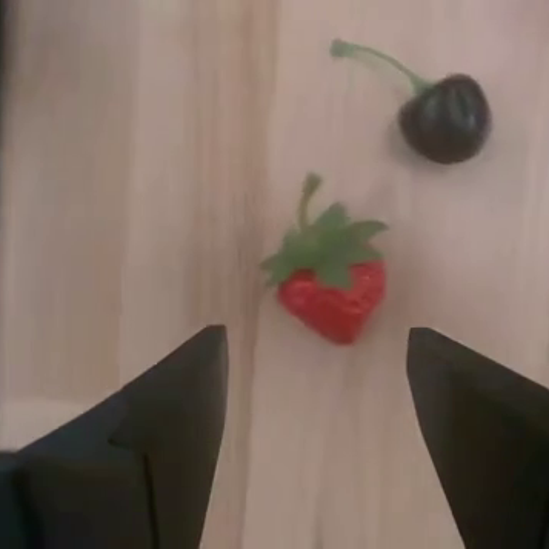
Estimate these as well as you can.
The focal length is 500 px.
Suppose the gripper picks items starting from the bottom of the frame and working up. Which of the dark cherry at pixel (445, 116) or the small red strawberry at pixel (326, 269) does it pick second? The dark cherry.
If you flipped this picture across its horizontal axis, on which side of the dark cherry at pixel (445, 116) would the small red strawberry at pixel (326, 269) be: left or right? Left.
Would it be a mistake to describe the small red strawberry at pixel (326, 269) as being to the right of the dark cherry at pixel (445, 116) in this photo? Yes.
